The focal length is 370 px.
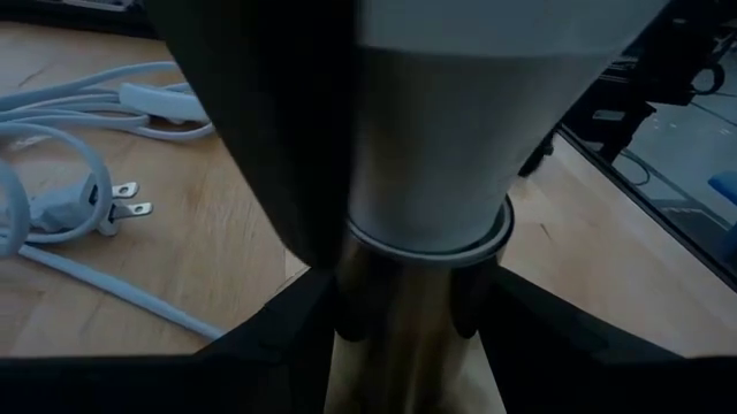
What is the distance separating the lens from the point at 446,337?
8.7cm

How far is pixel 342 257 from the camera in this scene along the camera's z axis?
7.7 centimetres

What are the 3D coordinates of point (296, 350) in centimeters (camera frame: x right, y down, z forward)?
(-1.3, 2.4, 6.3)

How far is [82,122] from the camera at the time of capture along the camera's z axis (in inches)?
8.45

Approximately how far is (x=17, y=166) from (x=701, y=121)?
3.53 meters

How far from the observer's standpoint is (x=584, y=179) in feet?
0.92

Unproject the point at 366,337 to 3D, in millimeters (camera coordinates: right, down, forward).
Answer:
(-1, 30, 89)

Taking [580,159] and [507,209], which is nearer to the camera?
[507,209]

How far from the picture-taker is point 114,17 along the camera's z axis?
331 mm

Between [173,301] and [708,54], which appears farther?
[708,54]

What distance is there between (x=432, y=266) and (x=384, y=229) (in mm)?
12

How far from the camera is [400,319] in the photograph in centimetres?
8.1

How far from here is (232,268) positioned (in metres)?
0.16

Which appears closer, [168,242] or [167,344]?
[167,344]

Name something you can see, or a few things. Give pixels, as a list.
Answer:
- white power cord (69,196)

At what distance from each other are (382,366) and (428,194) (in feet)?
0.17

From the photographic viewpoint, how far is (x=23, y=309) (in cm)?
12.9

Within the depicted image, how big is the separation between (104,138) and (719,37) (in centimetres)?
65.0
